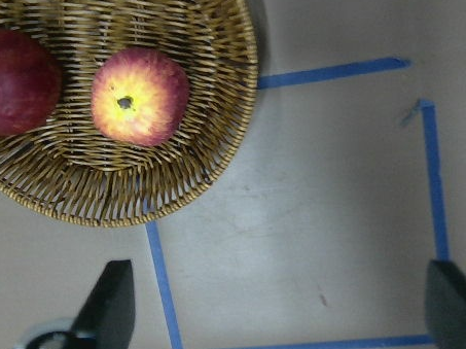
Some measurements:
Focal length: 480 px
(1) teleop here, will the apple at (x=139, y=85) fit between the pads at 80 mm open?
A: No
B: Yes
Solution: B
